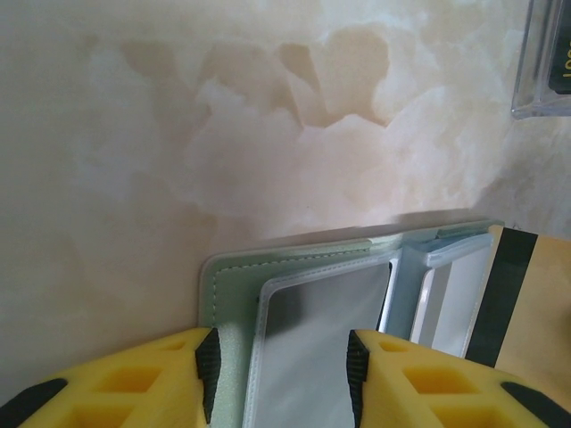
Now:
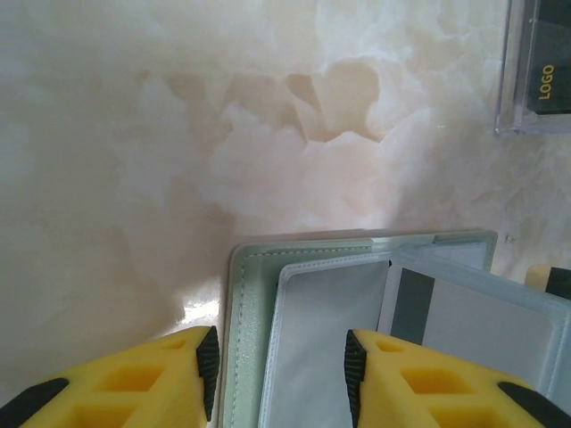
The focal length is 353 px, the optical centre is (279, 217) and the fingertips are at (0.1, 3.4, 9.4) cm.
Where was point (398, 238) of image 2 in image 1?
[400, 236]
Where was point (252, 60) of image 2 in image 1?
[236, 24]
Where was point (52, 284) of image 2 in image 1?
out of view
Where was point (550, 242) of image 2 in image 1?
[556, 229]
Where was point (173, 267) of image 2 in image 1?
[136, 282]
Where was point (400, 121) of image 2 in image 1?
[410, 102]
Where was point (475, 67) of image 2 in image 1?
[495, 38]
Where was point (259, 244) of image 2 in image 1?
[235, 255]
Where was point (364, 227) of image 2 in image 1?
[366, 224]
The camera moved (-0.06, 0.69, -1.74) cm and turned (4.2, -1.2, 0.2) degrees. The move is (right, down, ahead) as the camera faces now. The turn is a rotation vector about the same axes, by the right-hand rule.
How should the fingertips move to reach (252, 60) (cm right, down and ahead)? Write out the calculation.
In image 1: (236, 24)
Lens distortion: small
Corrected for the turn = (236, 24) rotated by (-4.2, 1.2, -0.2) degrees = (244, 57)
Disparity in x = 244 − 252 = -8 px, too small to triangulate
Depth ≈ 9.7 cm
Right of the camera = (x − centre x) × depth / focal length = (252 − 279) × 9.7 / 353 = -0.7 cm
Down from the camera = (y − centre y) × depth / focal length = (60 − 217) × 9.7 / 353 = -4.3 cm
Offset = (right, down, depth) − fingertips = (-0.7, -4.3, 9.7) − (0.1, 3.4, 9.4) = (-0.8, -7.7, 0.3) cm
If I closed now, would that point be between the fingertips? no
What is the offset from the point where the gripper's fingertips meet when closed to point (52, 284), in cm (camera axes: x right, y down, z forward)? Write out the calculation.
In image 1: out of view, so can't triangulate
Depth ≈ 8.1 cm
Right of the camera = (x − centre x) × depth / focal length = (52 − 279) × 8.1 / 353 = -5.2 cm
Down from the camera = (y − centre y) × depth / focal length = (284 − 217) × 8.1 / 353 = 1.5 cm
Offset = (right, down, depth) − fingertips = (-5.2, 1.5, 8.1) − (0.1, 3.4, 9.4) = (-5.3, -1.9, -1.3) cm
If I closed now, would that point be between the fingertips? no
